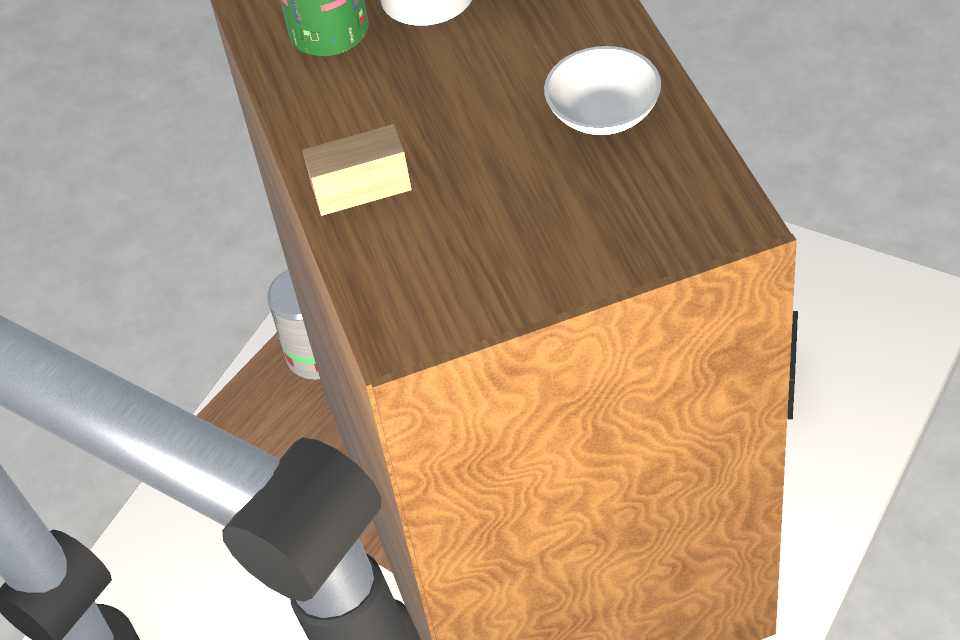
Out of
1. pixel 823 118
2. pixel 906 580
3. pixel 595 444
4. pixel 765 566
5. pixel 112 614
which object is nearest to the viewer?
pixel 595 444

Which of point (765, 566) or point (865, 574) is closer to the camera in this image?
point (765, 566)

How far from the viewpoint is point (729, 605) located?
62.05 inches

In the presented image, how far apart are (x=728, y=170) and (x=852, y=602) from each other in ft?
4.43

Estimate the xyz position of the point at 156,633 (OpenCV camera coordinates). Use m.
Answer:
(-0.314, 0.304, 1.720)

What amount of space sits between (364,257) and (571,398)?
178 millimetres

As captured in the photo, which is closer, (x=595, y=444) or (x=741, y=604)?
(x=595, y=444)

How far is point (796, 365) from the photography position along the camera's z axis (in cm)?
184.0

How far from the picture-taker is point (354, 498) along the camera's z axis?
3.748 ft

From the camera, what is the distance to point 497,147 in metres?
1.30

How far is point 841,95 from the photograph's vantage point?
309.0cm

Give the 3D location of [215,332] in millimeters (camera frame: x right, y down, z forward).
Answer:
(-433, 20, 2901)

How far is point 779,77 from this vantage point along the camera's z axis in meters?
3.13

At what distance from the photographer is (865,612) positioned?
2.46 m

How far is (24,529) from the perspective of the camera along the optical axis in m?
1.52

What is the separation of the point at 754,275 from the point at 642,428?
160 mm

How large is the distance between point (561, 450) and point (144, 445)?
1.025 feet
